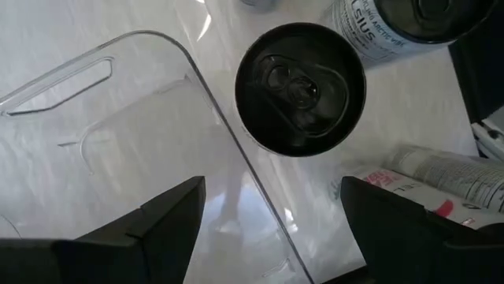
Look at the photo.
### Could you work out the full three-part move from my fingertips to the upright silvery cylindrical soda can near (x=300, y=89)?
To get to the upright silvery cylindrical soda can near (x=300, y=89): 1.2 centimeters right, 3.8 centimeters up and 2.6 centimeters forward.

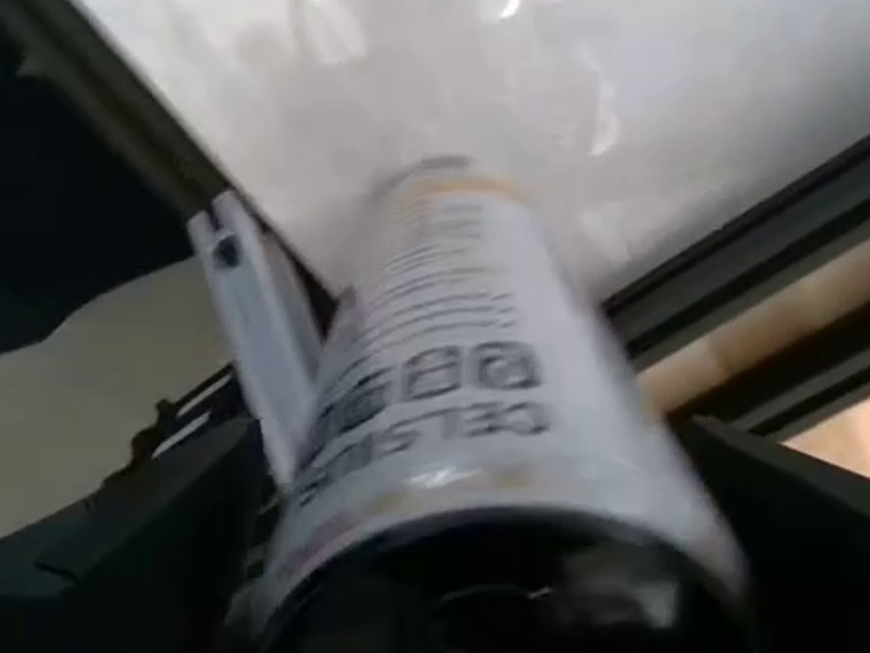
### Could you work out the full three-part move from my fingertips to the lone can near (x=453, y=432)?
To get to the lone can near (x=453, y=432): 0.6 centimeters left, 2.0 centimeters up and 3.3 centimeters back.

